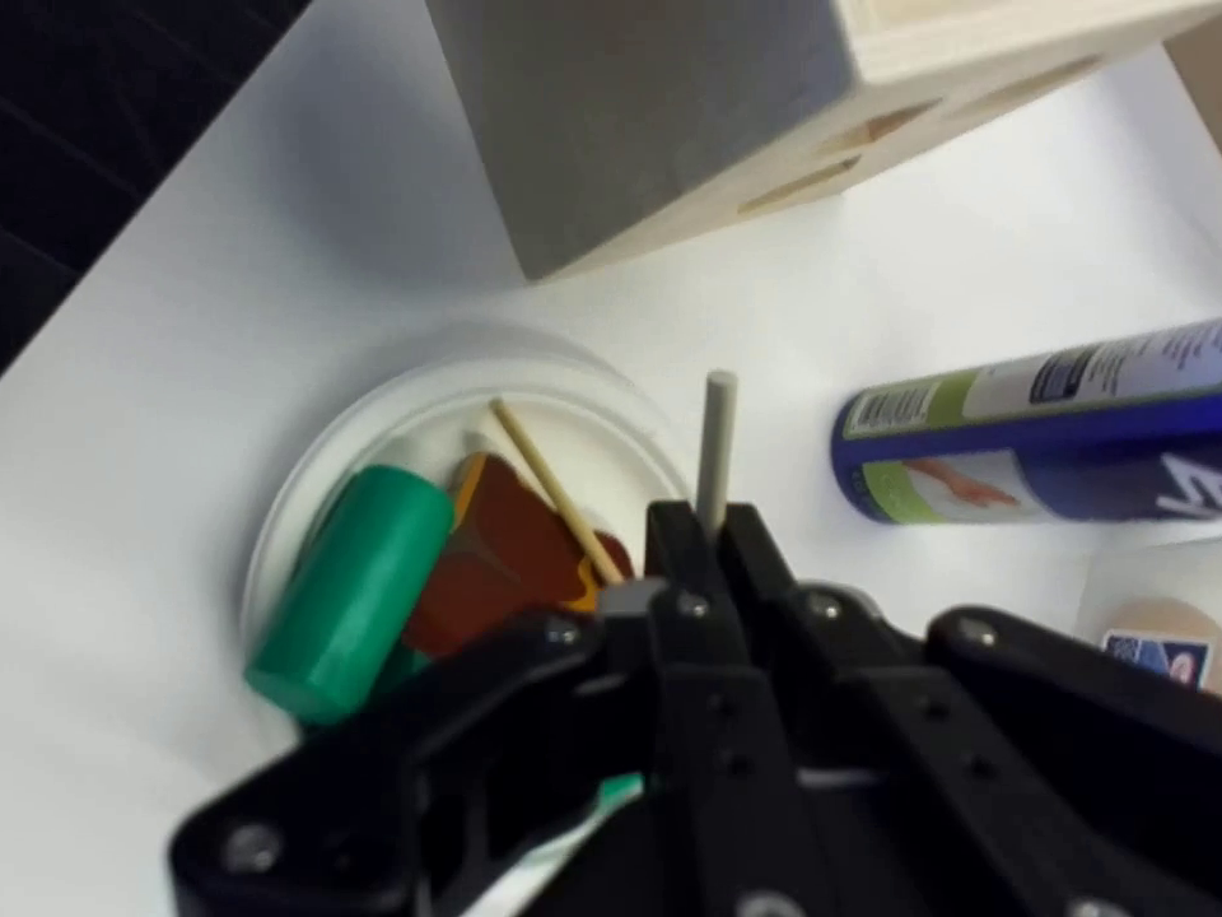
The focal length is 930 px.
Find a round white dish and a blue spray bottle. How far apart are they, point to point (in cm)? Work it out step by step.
Round white dish: pixel (442, 395), depth ~ 27.6 cm
Blue spray bottle: pixel (1082, 428), depth ~ 24.9 cm
Gap in the image plane ~ 17.3 cm
Depth gap = 27.6 - 24.9 = 2.7 cm
Straight-line distance = sqrt(gap in the image plane**2 + depth gap**2) = sqrt(17.3**2 + 2.7**2) = 17.5 cm
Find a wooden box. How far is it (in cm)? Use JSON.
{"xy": [652, 116], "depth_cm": 21.5}
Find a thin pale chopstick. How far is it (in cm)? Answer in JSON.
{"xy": [718, 440], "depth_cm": 17.8}
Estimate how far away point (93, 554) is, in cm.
23.9
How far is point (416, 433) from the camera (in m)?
0.275
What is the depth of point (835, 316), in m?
0.348
